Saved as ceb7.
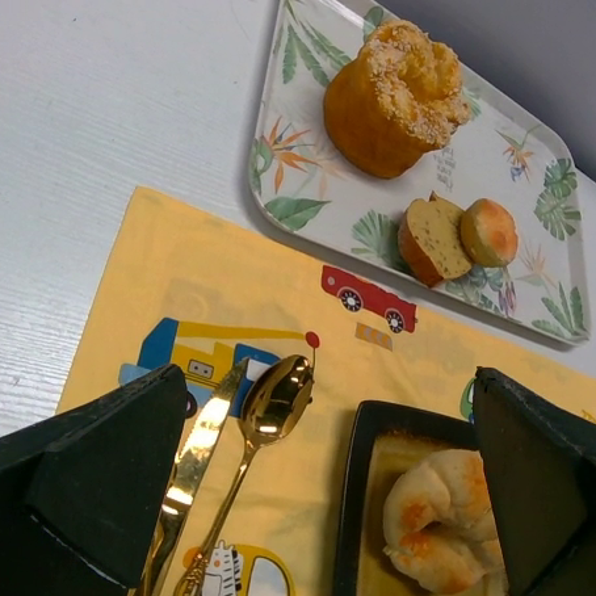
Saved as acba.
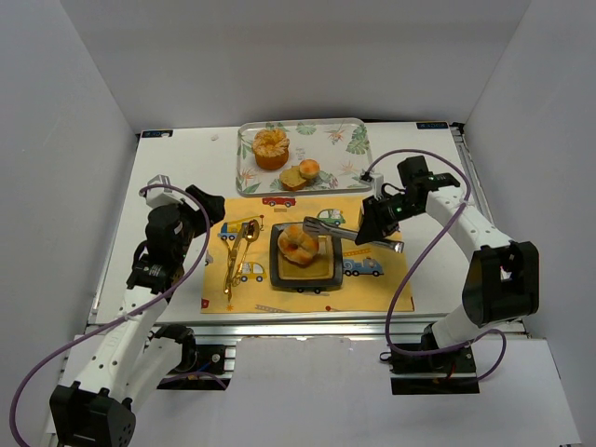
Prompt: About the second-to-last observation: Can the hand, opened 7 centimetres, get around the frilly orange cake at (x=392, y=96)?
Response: nope

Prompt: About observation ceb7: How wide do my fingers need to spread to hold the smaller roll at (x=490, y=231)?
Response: roughly 5.5 centimetres

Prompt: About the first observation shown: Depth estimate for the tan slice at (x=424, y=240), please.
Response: roughly 44.4 centimetres

